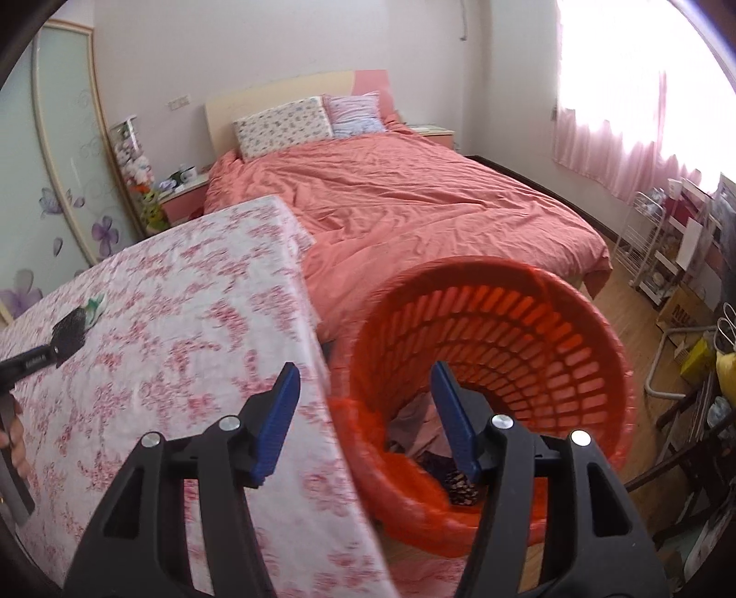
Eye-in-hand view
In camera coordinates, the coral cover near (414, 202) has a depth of 97.5 centimetres.
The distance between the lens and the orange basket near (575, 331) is 24.6 centimetres.
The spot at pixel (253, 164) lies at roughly 155.5 centimetres from the camera.
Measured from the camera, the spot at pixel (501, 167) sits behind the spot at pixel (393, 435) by 210.2 centimetres.
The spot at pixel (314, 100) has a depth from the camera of 168.3 centimetres.
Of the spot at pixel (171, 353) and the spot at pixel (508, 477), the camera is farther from the spot at pixel (171, 353).
